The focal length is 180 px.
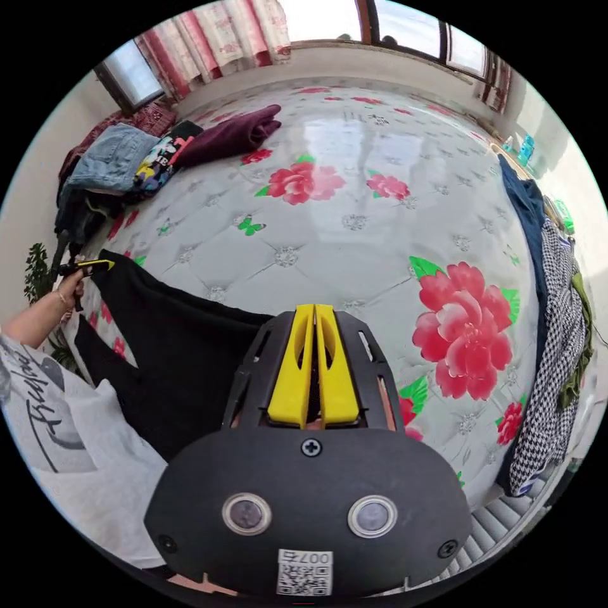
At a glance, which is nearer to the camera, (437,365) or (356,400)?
(356,400)

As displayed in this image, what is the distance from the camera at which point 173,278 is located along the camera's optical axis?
286mm

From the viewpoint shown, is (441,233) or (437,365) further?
(441,233)

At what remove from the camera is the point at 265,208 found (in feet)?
0.972

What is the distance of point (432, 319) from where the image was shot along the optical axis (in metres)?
0.211

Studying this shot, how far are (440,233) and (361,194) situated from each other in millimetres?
160

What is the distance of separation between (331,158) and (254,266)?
31.7 centimetres

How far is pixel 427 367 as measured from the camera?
0.643 feet

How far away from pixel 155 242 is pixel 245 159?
1.049ft

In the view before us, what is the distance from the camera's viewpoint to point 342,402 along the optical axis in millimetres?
62

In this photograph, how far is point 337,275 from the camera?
24.5 cm

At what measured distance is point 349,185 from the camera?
0.289 meters

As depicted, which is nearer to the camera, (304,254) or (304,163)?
(304,254)

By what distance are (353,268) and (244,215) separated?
22.5 centimetres

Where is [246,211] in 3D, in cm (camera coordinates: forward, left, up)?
(30.1, 11.1, 18.7)

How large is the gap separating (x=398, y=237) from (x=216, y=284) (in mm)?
305

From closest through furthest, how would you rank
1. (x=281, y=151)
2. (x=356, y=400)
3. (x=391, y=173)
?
(x=356, y=400)
(x=391, y=173)
(x=281, y=151)

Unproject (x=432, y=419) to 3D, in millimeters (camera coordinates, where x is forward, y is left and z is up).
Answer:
(176, -175, -149)

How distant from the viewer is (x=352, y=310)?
0.751ft

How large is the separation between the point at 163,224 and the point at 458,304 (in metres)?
0.651

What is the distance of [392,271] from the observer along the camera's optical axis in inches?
9.31

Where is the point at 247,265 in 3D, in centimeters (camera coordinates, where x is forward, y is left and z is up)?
(26.8, 8.8, 6.9)

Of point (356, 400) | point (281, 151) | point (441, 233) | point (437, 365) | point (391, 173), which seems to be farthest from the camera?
point (281, 151)
